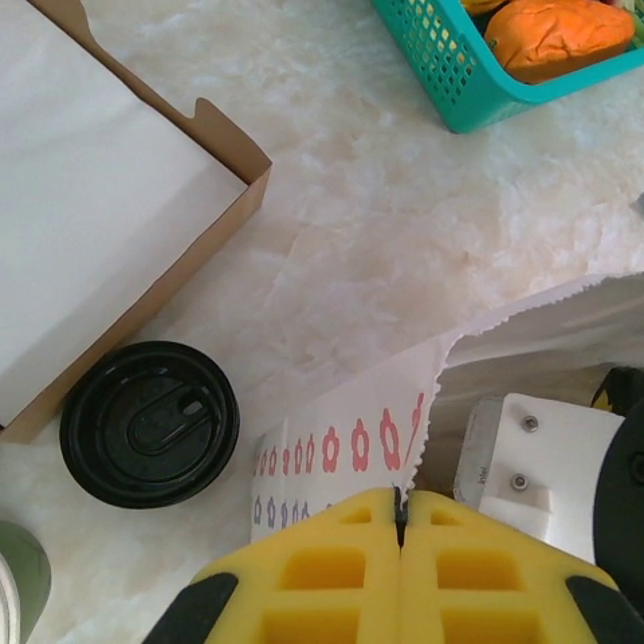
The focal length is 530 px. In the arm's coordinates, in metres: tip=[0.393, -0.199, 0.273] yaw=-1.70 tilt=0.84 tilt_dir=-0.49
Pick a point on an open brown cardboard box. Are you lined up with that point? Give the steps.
Open brown cardboard box: at (232, 175)
Going straight down, the gripper lands at: (245, 503)
Offset right in the picture ≈ -0.030 m
Offset up in the picture ≈ 0.210 m
Picture right, in the arm's axes = (cos(yaw), sin(yaw)) = (cos(-1.70), sin(-1.70)) = (-0.129, -0.992)
Picture up, in the arm's axes = (-sin(yaw), cos(yaw)) = (0.992, -0.129)
Move = offset right × picture right + offset up × picture up = -0.030 × (-0.129, -0.992) + 0.210 × (0.992, -0.129) = (0.212, 0.003) m
New position = tip + move = (0.393, -0.199) + (0.212, 0.003) = (0.605, -0.196) m
Length of the move = √(0.212² + 0.003²) = 0.212 m
Lined up (within 0.02 m)? 0.212 ≥ 0.02, so no
